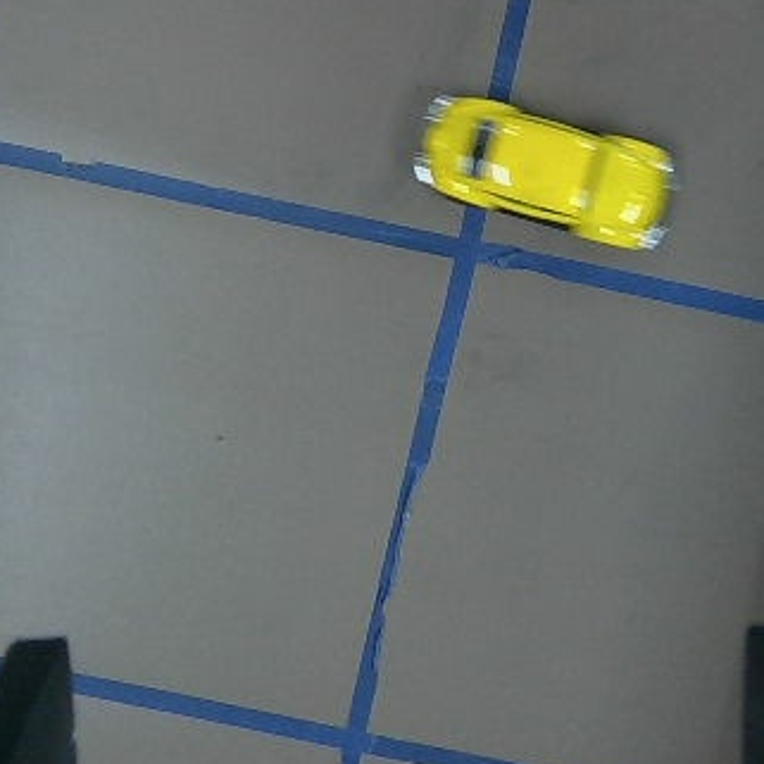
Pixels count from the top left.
Depth-wise, along the approach, the car lies in front of the fingers by 13.3 inches.
In this image, the car sits on the gripper's right.
To point right at the car, the image-frame shift for the gripper is up.
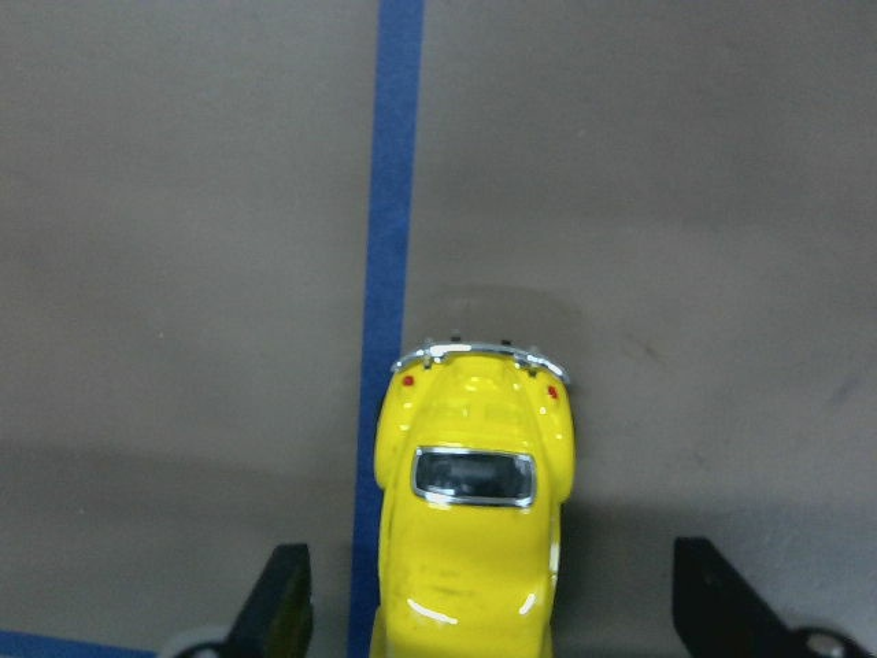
To point right at the car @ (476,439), the image-frame shift for the gripper is up.
